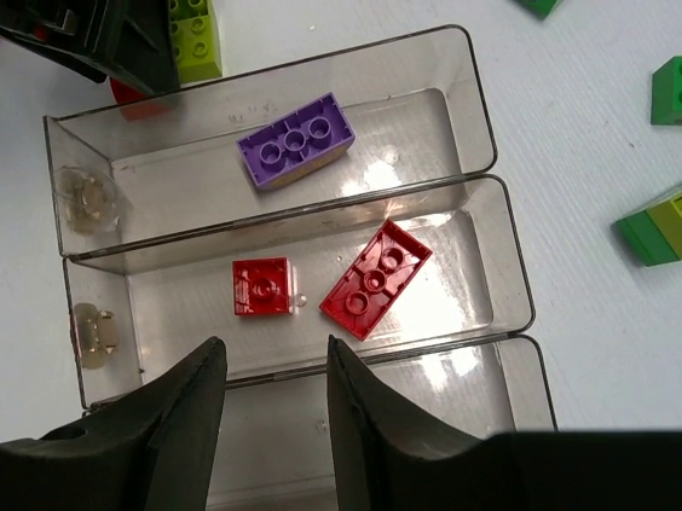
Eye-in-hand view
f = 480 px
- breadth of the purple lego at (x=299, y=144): 36 mm
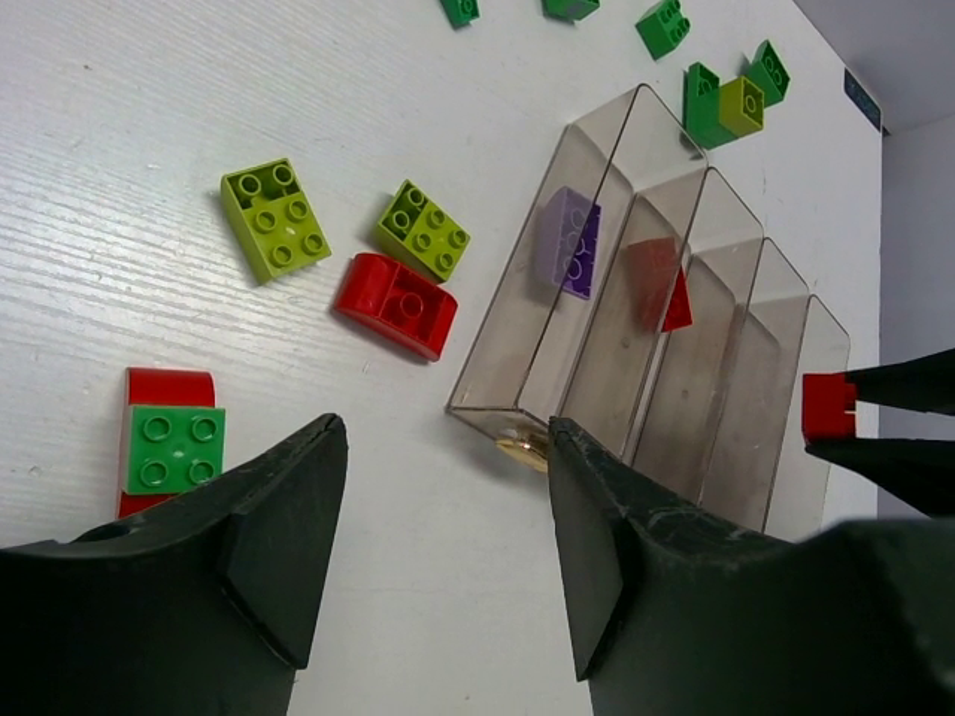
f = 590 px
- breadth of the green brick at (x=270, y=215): 34 mm
